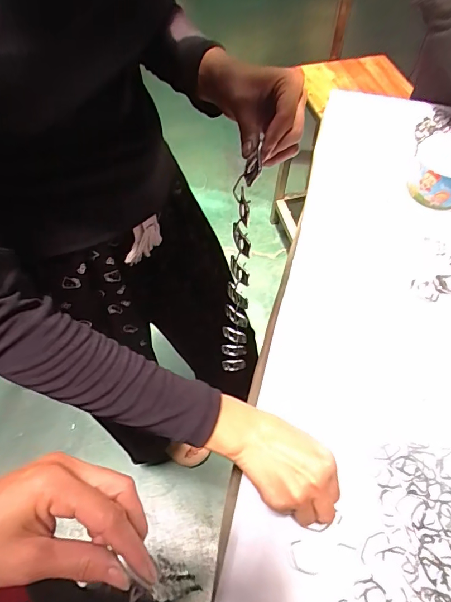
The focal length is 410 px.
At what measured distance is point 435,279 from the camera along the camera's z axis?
0.545 metres

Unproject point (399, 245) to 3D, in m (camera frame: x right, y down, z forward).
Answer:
(0.244, -0.078, 0.568)

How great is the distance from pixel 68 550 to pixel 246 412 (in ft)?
0.585

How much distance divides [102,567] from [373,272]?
1.494 feet

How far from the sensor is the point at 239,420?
359 mm

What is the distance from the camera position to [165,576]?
0.992 meters

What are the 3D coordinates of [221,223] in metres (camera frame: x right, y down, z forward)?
(-0.015, -0.318, 1.662)

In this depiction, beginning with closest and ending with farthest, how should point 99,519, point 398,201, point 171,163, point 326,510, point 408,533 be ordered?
point 99,519 → point 326,510 → point 408,533 → point 171,163 → point 398,201

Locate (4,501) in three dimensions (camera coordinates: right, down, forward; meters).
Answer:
(-0.123, 0.111, 0.226)

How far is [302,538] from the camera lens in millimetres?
380

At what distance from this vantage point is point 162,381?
1.125 feet

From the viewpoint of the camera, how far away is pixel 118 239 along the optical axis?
44.4 cm

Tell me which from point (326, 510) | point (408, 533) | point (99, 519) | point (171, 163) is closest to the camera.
point (99, 519)

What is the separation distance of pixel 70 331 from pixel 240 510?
0.236 metres

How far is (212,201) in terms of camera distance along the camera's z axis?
5.828 feet

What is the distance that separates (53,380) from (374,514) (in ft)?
1.056

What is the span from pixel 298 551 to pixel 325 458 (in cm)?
10.3

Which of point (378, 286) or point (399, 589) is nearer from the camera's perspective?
point (399, 589)

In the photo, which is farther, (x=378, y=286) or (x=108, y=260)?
(x=378, y=286)

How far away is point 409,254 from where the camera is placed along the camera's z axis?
56.2 centimetres

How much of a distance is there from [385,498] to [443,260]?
1.090 feet

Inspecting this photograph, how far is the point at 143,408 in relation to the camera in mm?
326

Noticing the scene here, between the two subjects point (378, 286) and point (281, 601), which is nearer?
point (281, 601)
